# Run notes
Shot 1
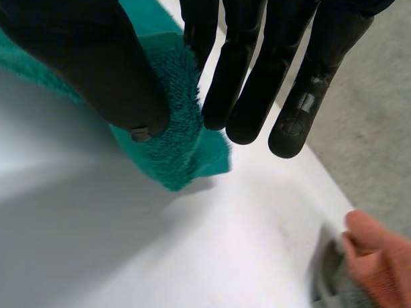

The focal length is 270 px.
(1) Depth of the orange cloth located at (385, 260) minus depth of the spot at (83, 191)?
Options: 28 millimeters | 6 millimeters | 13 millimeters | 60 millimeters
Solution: 60 millimeters
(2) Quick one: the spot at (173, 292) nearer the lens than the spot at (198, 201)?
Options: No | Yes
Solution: Yes
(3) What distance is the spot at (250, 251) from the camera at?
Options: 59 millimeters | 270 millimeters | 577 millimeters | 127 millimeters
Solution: 270 millimeters
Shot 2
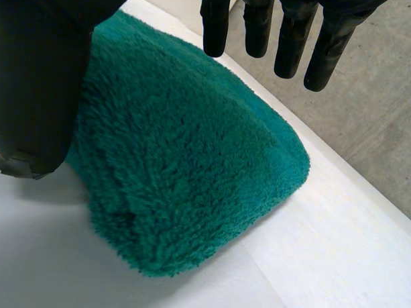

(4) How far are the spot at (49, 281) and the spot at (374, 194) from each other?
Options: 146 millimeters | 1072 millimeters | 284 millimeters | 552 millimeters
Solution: 552 millimeters
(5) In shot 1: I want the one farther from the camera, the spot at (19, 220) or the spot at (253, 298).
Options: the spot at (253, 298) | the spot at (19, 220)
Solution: the spot at (253, 298)
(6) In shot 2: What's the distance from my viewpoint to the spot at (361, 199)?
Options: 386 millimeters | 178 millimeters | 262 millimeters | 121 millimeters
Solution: 386 millimeters
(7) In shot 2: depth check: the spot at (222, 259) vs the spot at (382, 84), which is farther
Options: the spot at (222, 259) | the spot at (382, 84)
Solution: the spot at (382, 84)
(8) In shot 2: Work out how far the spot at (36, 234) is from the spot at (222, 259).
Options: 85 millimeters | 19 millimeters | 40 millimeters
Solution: 85 millimeters
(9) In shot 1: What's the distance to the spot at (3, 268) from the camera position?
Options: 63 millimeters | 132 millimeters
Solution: 132 millimeters
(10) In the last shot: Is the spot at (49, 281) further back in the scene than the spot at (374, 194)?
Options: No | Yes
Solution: No
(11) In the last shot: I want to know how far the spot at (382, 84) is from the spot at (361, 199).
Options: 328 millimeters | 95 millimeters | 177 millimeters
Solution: 328 millimeters
